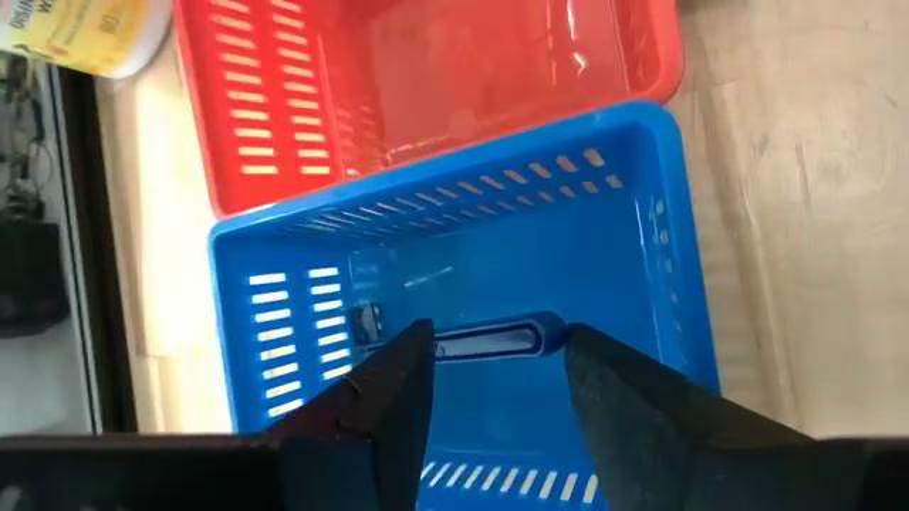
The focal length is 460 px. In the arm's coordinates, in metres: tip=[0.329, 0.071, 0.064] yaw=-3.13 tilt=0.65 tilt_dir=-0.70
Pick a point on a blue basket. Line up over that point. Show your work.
Blue basket: at (531, 226)
Where the gripper would land: (571, 323)
Offset right in the image ≈ -0.013 m
Offset up in the image ≈ 0.034 m
Image right, in the arm's axes = (cos(yaw), sin(yaw)) = (cos(-3.13), sin(-3.13)) = (-1.000, -0.012)
Image up, in the arm's axes = (-sin(yaw), cos(yaw)) = (0.012, -1.000)
Move = offset right × image right + offset up × image up = -0.013 × (-1.000, -0.012) + 0.034 × (0.012, -1.000) = (0.013, -0.034) m
New position = tip + move = (0.329, 0.071) + (0.013, -0.034) = (0.342, 0.037) m
Length of the move = √(0.013² + (-0.034)²) = 0.036 m
Already lined up (within 0.02 m)? 0.036 ≥ 0.02, so no
